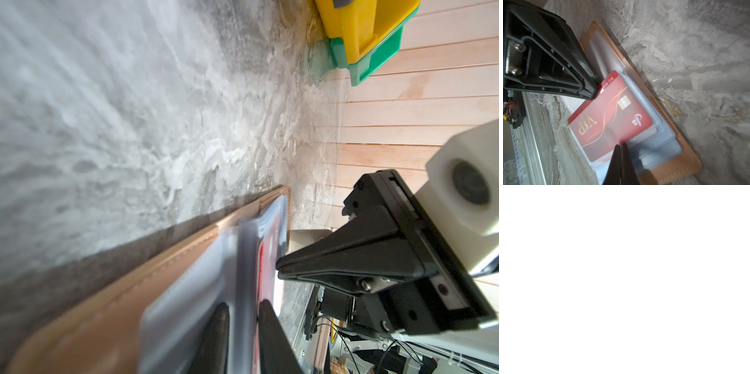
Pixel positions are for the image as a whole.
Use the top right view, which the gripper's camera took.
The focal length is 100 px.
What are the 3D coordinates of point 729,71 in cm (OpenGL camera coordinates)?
(6.6, 1.2, -7.1)

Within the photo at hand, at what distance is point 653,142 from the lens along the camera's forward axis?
0.084 meters

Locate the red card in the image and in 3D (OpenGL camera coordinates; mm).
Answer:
[611,115], at (-14, -20, -96)

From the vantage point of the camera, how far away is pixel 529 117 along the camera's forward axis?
22.2 cm

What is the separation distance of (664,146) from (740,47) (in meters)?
0.078

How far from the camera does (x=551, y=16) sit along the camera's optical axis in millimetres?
96

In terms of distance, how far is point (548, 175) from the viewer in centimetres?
17.9

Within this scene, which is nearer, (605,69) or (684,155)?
(684,155)

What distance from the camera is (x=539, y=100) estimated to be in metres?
0.199

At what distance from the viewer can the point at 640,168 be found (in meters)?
0.088

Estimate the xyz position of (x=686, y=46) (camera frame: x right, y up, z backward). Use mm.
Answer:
(45, 33, -82)

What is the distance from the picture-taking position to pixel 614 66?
0.106 meters

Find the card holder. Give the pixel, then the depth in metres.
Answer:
(679, 169), 0.079 metres

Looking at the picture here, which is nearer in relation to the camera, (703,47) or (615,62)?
(703,47)

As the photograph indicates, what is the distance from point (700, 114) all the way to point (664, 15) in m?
0.080

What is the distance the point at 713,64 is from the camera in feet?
0.244

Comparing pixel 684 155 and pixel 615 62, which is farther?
pixel 615 62

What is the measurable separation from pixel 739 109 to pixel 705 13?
2.54 inches
